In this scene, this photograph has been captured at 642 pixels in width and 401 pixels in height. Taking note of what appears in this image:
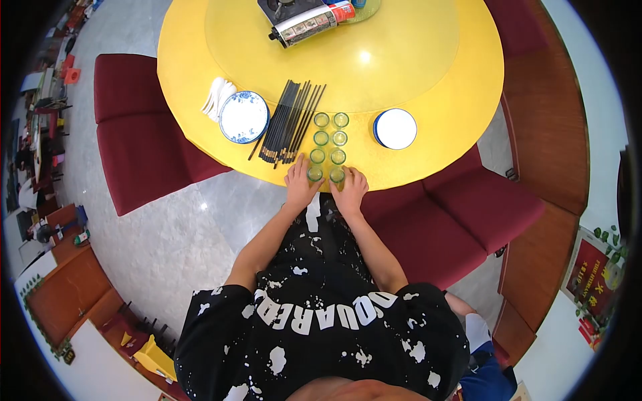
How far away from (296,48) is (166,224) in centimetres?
192.1

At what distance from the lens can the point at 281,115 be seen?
59.3 cm

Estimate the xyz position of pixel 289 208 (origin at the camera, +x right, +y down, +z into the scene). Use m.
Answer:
(-0.082, 0.028, 0.564)

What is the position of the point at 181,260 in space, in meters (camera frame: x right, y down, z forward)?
(-1.415, 0.639, 1.711)

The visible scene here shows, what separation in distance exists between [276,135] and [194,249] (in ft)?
5.335

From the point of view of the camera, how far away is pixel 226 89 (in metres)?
0.555

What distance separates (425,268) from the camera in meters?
0.704

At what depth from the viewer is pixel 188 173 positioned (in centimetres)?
85.8

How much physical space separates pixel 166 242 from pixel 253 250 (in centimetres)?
189.3

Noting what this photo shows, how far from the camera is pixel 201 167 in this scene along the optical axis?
84.3 centimetres

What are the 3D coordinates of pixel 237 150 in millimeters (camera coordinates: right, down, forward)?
(-264, -155, 617)

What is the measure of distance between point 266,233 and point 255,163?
0.268m

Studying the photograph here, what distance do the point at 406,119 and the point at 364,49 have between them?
0.286 metres

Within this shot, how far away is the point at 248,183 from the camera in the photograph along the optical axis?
1469mm

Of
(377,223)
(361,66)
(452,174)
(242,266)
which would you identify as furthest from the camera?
(377,223)

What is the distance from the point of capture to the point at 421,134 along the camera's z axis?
600 mm

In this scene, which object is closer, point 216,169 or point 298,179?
point 298,179

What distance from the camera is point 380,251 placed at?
0.489 m

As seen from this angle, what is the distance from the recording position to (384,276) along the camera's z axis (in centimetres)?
44.8

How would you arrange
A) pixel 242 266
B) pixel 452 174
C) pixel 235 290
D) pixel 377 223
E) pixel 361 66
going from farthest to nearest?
pixel 377 223 → pixel 452 174 → pixel 361 66 → pixel 242 266 → pixel 235 290

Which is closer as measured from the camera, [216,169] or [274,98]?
[274,98]

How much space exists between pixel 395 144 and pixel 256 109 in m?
0.413
